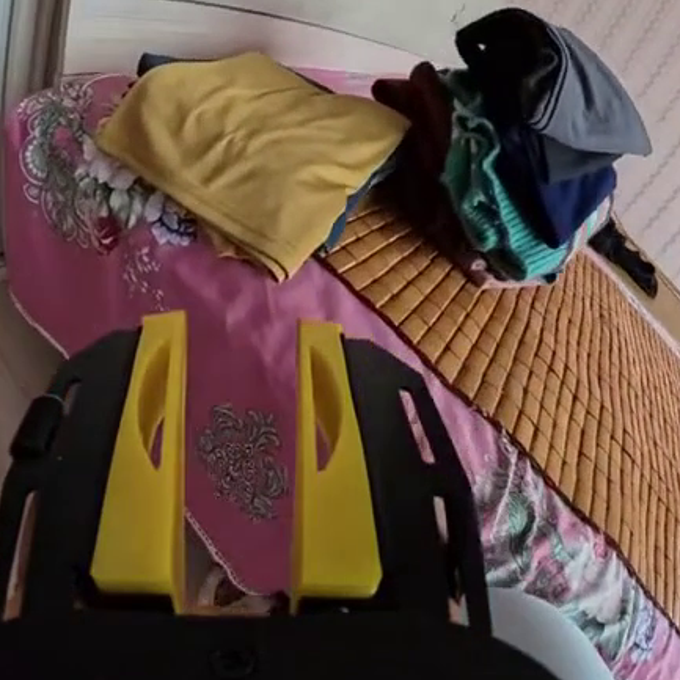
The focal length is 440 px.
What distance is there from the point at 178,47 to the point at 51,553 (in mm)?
776

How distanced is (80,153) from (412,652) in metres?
0.502

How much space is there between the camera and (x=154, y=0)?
0.490 meters

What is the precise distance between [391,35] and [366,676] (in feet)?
4.548

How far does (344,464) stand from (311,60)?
3.496 feet

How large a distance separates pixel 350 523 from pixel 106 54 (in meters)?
0.699

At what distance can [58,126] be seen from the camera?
400mm

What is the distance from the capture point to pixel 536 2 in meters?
1.586

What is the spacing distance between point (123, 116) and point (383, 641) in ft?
1.446

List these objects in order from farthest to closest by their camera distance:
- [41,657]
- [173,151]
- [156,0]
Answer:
[156,0], [173,151], [41,657]

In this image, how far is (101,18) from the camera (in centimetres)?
44.6

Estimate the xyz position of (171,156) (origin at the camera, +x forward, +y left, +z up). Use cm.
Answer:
(35.1, 14.5, 16.4)

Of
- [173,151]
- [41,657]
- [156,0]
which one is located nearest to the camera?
[41,657]

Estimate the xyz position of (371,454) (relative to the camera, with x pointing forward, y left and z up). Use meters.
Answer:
(0.085, -0.006, -0.022)

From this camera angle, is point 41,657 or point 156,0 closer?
point 41,657

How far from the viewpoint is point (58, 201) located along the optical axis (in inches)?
16.64

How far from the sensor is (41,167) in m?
0.416

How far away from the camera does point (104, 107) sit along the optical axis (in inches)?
16.13

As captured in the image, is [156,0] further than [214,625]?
Yes

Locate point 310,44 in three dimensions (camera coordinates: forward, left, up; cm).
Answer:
(85.8, 4.2, 65.6)

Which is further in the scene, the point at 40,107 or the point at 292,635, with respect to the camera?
the point at 40,107

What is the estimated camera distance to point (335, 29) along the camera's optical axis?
0.881m

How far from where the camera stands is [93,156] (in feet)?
1.256
